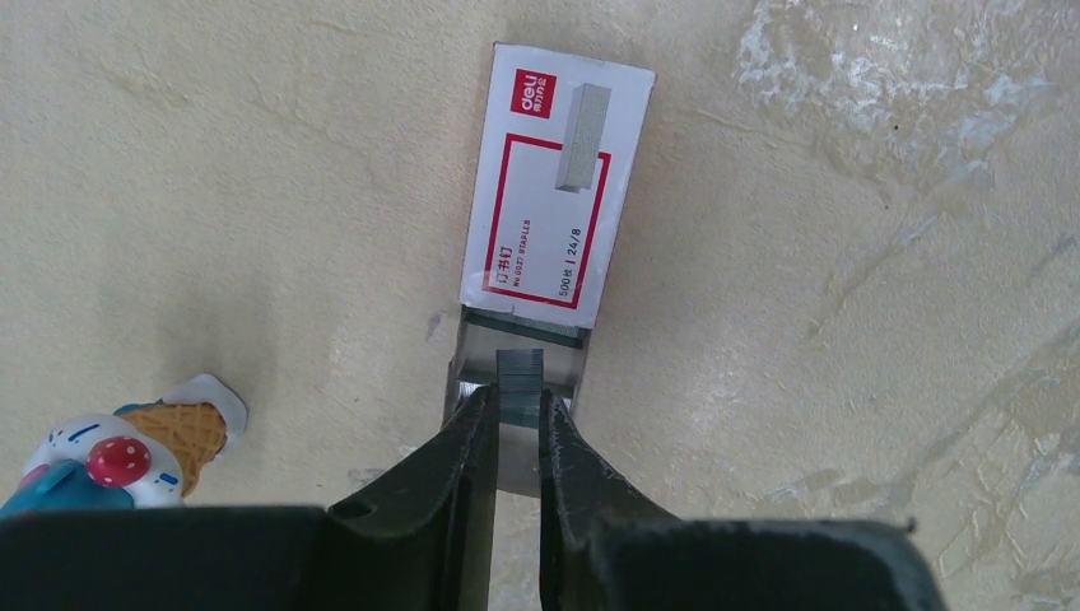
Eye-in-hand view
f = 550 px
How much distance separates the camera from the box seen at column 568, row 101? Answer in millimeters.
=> 133
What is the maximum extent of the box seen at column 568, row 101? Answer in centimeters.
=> 7
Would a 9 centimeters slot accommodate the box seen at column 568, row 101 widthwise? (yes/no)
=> yes
